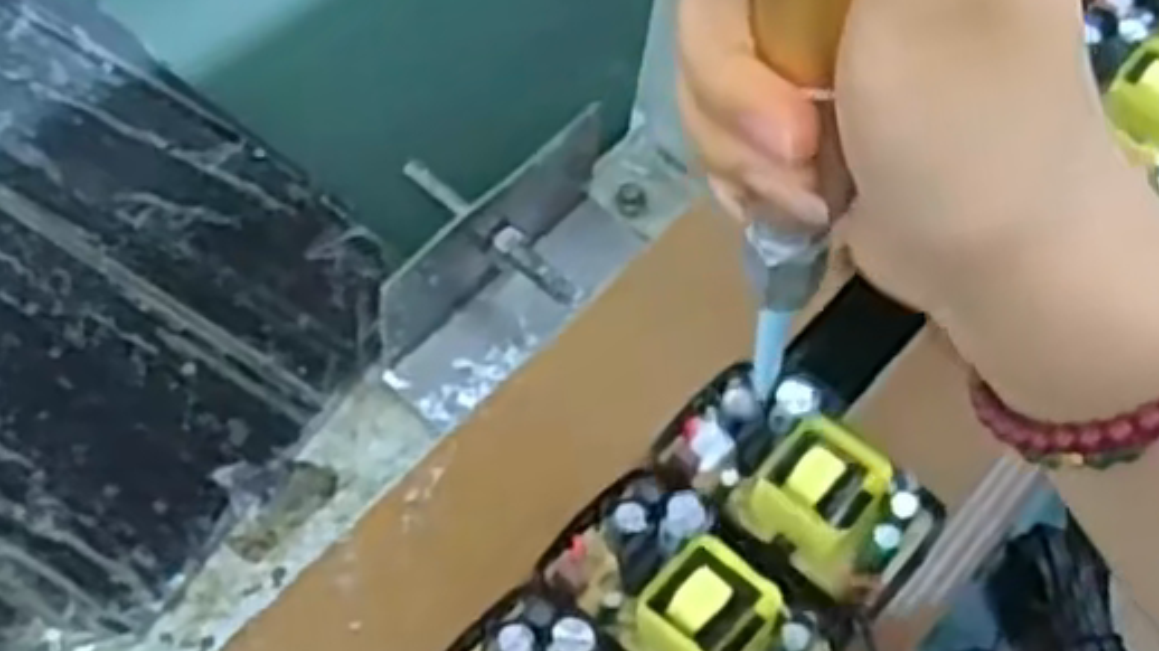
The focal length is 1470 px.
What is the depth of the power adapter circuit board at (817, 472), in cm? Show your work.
Endpoints: (700, 393), (913, 573)
Actual span ~ 7.1 cm
Apparent span = sqrt((913 - 700)**2 + (573 - 393)**2) = 279 px
Depth = focal length * actual span / apparent span = 1470 * 7.1 / 279 = 37.4 cm
